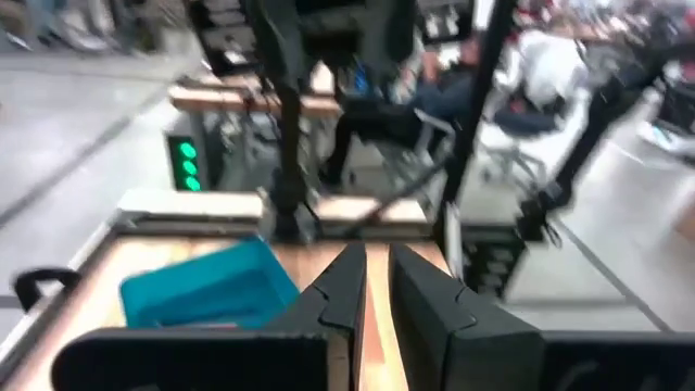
1. Along the viewing direction, how far away is the spot at pixel (626, 239)?
about 2.56 meters
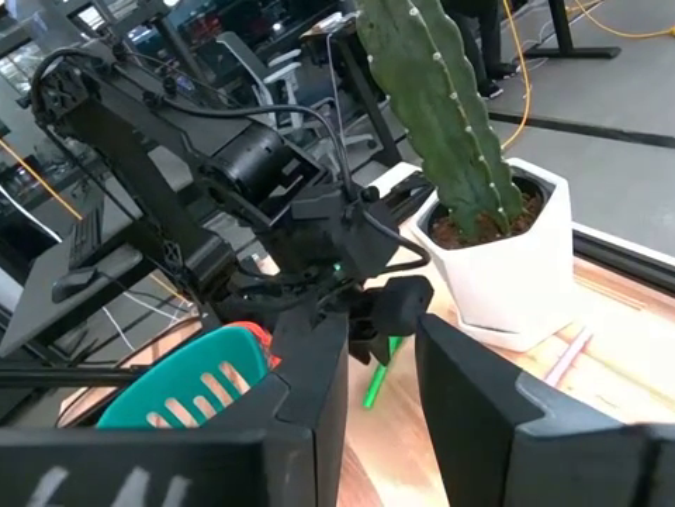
2. Along the viewing direction, how far away is the spot at pixel (7, 269)?
about 3.15 meters
